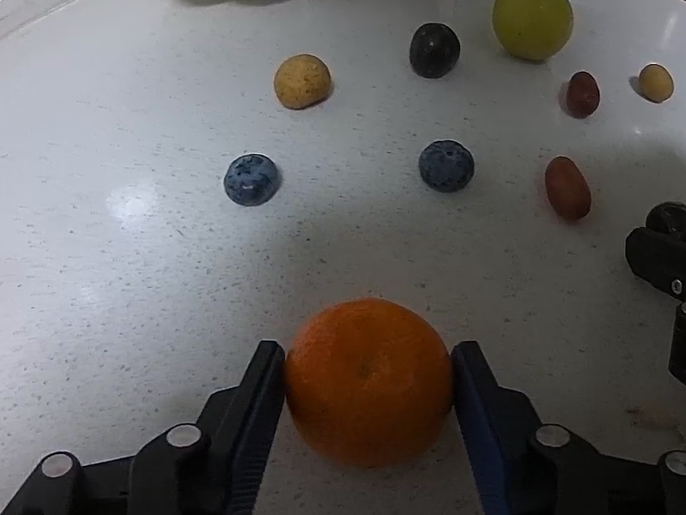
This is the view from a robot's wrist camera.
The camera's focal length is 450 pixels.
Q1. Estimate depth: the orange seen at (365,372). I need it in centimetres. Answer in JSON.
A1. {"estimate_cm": 10.1}

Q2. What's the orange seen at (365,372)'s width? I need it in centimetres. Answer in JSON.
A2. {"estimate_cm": 4.1}

